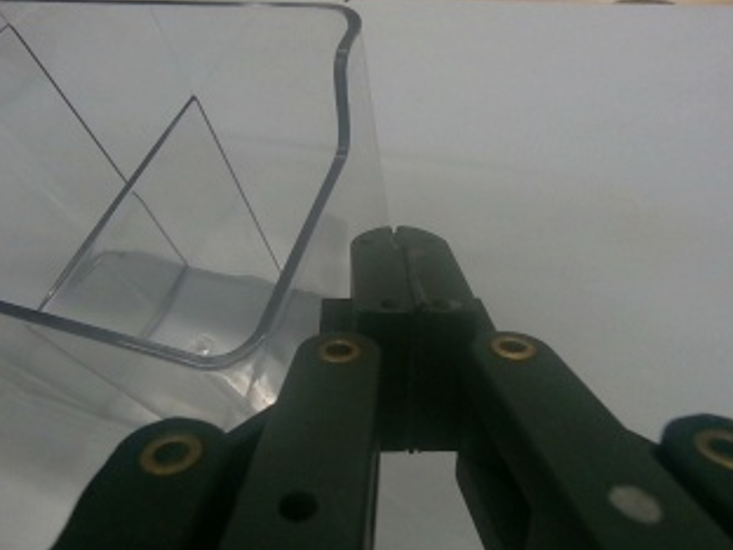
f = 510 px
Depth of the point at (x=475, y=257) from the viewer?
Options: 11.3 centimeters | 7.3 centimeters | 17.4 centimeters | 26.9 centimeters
17.4 centimeters
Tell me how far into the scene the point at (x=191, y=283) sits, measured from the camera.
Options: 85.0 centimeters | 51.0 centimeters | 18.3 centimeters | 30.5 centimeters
18.3 centimeters
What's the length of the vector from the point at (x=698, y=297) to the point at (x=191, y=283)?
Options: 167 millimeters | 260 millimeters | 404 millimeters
167 millimeters
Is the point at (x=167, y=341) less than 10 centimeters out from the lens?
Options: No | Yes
No
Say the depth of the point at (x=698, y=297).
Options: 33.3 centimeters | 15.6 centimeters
15.6 centimeters
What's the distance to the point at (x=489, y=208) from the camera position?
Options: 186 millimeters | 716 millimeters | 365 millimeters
186 millimeters
